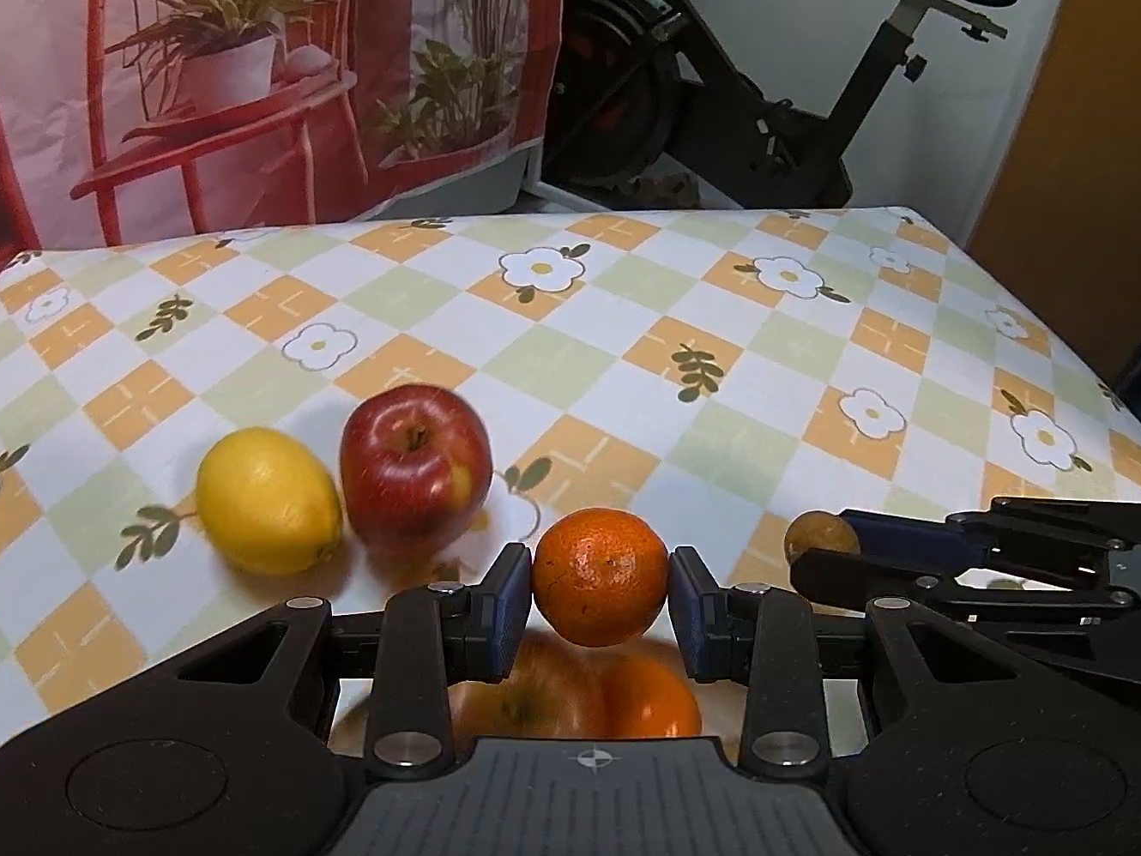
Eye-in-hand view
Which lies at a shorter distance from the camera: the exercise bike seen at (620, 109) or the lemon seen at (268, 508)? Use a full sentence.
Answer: In the depth comparison of the exercise bike seen at (620, 109) and the lemon seen at (268, 508), the closer one is the lemon.
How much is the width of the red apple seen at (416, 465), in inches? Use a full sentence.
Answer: The physical width of the red apple seen at (416, 465) comes out to 2.2 inches.
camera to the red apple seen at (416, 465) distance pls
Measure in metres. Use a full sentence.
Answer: In this image, the depth of the red apple seen at (416, 465) is roughly 0.225 metres.
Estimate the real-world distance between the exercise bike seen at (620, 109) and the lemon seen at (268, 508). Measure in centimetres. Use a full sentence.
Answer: The vector from the exercise bike seen at (620, 109) to the lemon seen at (268, 508) has a length of 127.8 centimetres.
